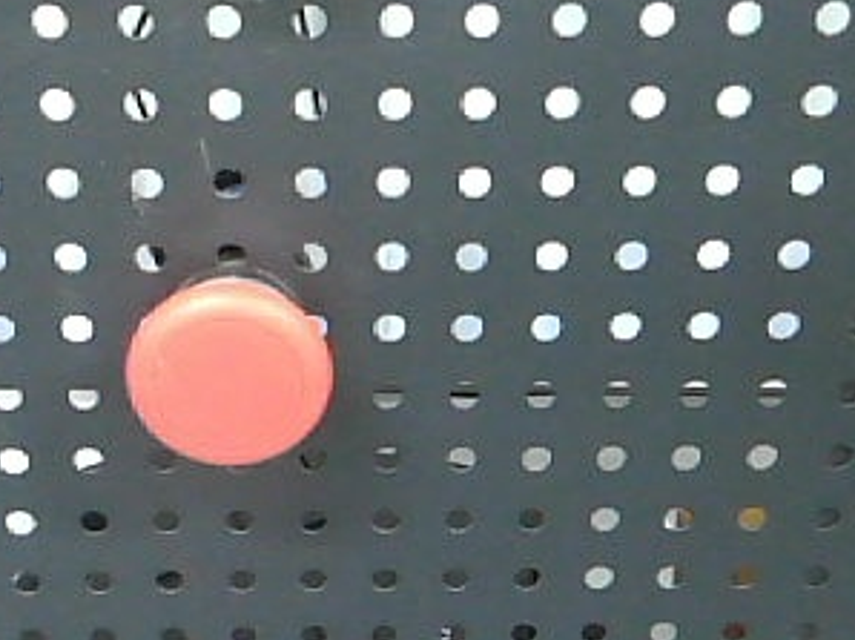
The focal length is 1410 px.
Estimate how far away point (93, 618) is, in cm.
31.7
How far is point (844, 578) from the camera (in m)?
0.316
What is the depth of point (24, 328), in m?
0.283
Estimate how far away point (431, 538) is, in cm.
30.7
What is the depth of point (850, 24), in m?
0.259
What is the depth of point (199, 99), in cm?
26.3
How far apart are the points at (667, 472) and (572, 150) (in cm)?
7.6
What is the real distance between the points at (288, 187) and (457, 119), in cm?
3.5
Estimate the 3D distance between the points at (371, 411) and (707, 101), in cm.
9.1
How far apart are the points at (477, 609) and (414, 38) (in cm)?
13.2
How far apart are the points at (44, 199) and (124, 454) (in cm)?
5.9
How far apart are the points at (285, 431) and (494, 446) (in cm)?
5.2
